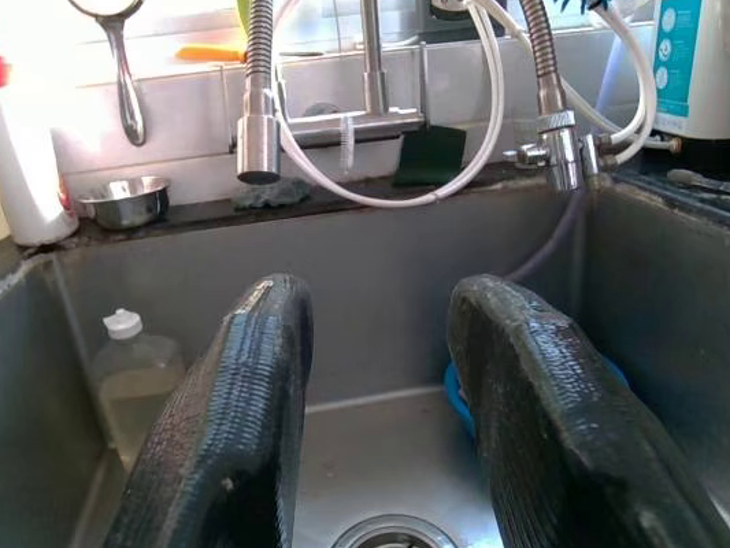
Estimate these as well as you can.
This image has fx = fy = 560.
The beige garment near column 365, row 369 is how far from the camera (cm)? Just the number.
Can't see any beige garment
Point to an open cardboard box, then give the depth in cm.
Open cardboard box not found
Locate a faucet with one point.
column 258, row 55
the depth at the surface at column 89, row 363 (cm)? Just the number.
50.4
